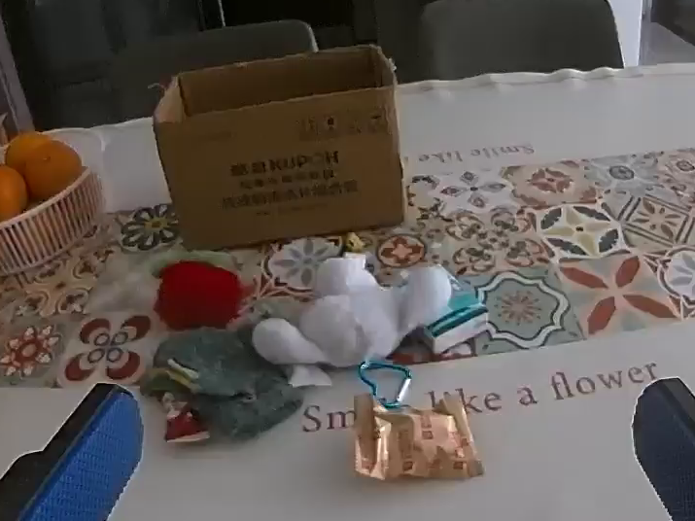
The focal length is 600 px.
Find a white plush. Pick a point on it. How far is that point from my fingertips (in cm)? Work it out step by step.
Where the fingertips would meet: pixel (391, 378), depth ~ 12.9 cm
White plush: pixel (353, 323), depth ~ 44.2 cm
Ahead = object depth - fingertip depth = 44.2 - 12.9 = 31.3 cm
Right of the fingertips ~ -2.6 cm
Down from the fingertips ~ 4.5 cm
Distance = sqrt(ahead**2 + right**2 + down**2) = sqrt(31.3**2 + (-2.6)**2 + 4.5**2) = 31.7 cm
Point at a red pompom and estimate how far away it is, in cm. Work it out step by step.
Pixel: (201, 296)
Edges: (157, 295), (243, 295)
Size in the image = 243 - 157 = 86 px
Physical size ~ 7.5 cm
Distance = focal length * physical size / size in the image = 600 * 7.5 / 86 = 52.3 cm
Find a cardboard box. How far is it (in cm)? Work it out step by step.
Pixel: (282, 147)
Edges: (163, 166), (397, 133)
Size in the image = sqrt((397 - 163)**2 + (166 - 133)**2) = 236 px
Physical size ~ 22.7 cm
Distance = focal length * physical size / size in the image = 600 * 22.7 / 236 = 57.7 cm
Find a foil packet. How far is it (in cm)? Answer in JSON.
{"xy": [401, 441], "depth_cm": 37.3}
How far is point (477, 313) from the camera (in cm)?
47.1
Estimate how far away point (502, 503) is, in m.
0.35
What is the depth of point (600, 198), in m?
0.64
